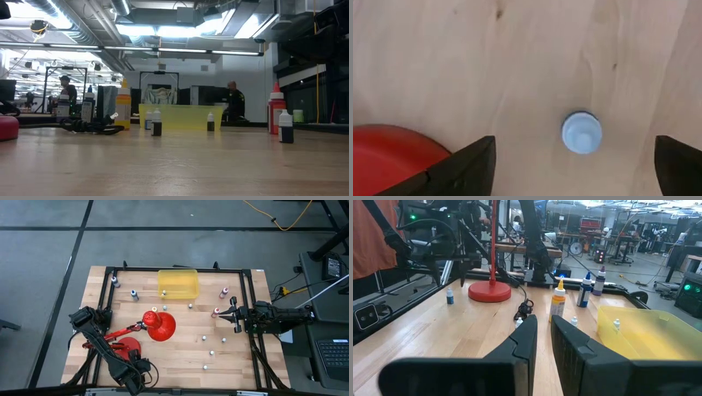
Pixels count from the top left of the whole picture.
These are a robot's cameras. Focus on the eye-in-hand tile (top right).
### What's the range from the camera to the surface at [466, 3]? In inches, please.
6.4 in

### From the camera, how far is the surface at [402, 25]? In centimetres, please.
16.5 cm

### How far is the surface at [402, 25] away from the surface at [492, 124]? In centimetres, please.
7.6 cm

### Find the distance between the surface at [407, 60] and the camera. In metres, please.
0.166 m

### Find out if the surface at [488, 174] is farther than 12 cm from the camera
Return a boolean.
False

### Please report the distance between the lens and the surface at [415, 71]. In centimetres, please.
16.5 cm

